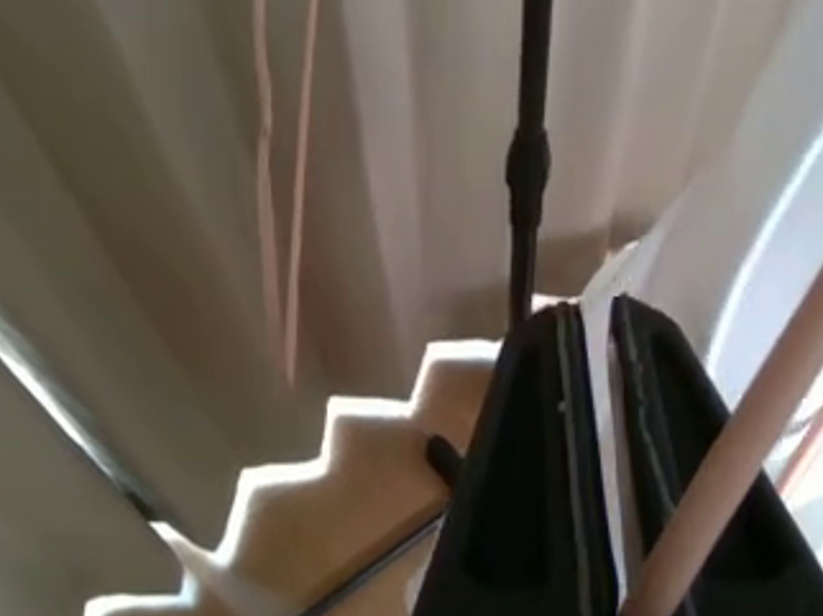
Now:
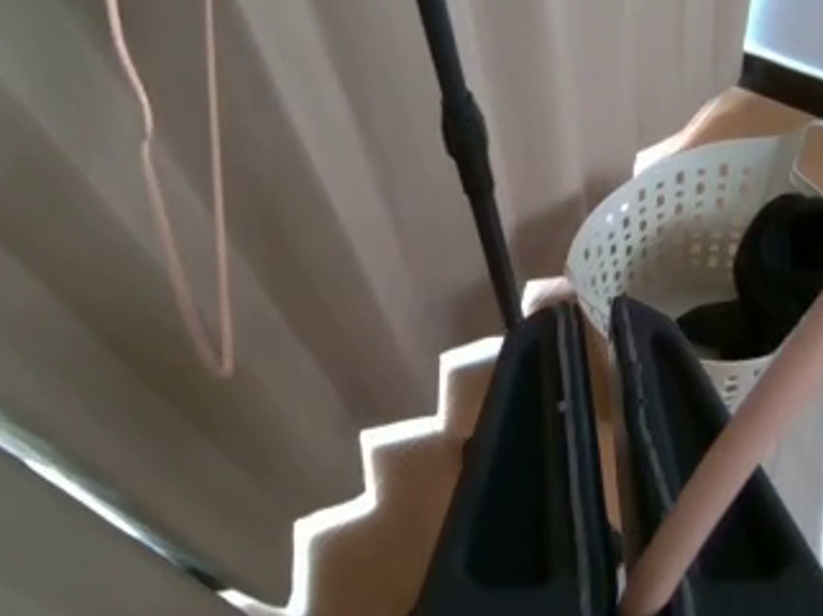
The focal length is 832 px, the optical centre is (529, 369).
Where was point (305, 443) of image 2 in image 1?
[276, 399]
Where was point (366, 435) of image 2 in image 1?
[334, 403]
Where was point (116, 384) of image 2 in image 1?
[111, 303]
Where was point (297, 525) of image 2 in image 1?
[245, 474]
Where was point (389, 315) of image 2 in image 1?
[393, 299]
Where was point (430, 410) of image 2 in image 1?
[404, 394]
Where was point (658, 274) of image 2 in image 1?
hidden
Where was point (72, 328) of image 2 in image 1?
[84, 240]
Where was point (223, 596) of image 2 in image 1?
[154, 527]
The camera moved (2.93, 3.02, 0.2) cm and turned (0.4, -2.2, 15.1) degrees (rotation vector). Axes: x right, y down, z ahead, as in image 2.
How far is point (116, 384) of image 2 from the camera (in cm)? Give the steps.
Same point in image 1: (111, 303)
Lens distortion: small
Without the rotation = (111, 303) rotated by (-0.4, 2.2, -15.1) degrees = (148, 415)
Shift in x = 148 - 116 = 32 px
Pixels from centre = 148 - 529 = -381 px
Depth = (focal length · move right - pixels from centre · move ahead) / shift = (832 · 2.93 - (-381) · 0.2) / 32 = (2437.76 - (-76.2)) / 32 = 2513.96 / 32 = 78.6 cm
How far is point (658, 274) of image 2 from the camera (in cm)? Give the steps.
Same point in image 1: hidden, so can't triangulate
Depth by eye ≈ 138.5 cm
